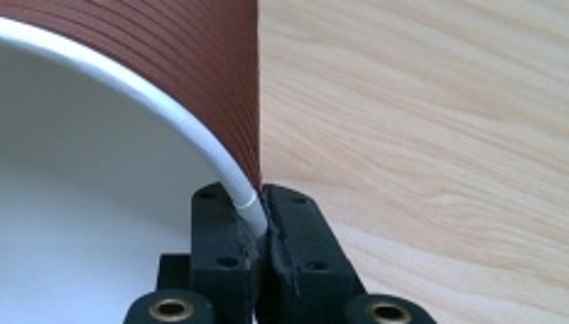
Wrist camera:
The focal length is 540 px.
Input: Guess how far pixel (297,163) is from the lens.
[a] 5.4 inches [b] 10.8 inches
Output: [b]
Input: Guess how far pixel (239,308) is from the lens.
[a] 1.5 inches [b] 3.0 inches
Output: [b]
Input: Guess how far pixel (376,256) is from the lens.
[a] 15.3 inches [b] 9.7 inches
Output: [b]
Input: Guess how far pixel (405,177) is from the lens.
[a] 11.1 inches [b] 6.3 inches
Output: [a]
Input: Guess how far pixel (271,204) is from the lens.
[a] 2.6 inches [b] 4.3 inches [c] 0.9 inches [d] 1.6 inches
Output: [b]
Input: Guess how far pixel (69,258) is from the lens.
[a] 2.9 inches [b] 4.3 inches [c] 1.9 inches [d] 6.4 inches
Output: [d]
